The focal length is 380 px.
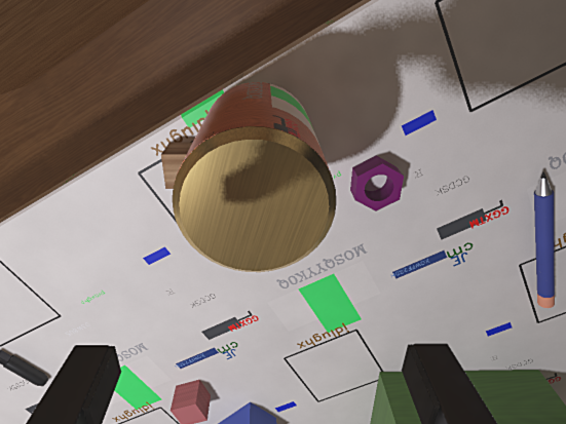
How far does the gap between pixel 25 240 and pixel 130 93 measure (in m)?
0.957

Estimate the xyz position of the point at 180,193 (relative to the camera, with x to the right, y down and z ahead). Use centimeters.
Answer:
(-4.4, -0.8, 16.2)

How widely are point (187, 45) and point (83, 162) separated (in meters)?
0.525

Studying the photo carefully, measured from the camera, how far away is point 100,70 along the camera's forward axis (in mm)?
1095

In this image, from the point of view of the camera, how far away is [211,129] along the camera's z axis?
166 millimetres

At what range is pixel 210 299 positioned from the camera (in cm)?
33.3

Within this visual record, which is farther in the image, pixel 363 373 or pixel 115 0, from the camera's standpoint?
pixel 115 0

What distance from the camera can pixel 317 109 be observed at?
10.12 inches

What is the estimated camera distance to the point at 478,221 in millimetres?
306

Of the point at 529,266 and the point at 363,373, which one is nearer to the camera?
the point at 529,266

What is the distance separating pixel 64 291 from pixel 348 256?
0.806 feet

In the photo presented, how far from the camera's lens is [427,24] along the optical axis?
0.235 metres

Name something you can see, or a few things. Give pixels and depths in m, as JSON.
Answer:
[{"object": "can", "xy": [255, 182], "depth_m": 0.161}, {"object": "marker", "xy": [544, 242], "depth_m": 0.305}, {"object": "plug", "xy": [21, 369], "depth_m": 0.352}, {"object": "cube", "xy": [190, 402], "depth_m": 0.362}, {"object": "nut", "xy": [382, 193], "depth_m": 0.281}]

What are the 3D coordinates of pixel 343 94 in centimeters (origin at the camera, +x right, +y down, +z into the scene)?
(4.0, -7.8, 25.3)

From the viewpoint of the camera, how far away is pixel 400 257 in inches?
12.60

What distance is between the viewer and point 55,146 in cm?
120.0

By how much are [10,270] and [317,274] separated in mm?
258
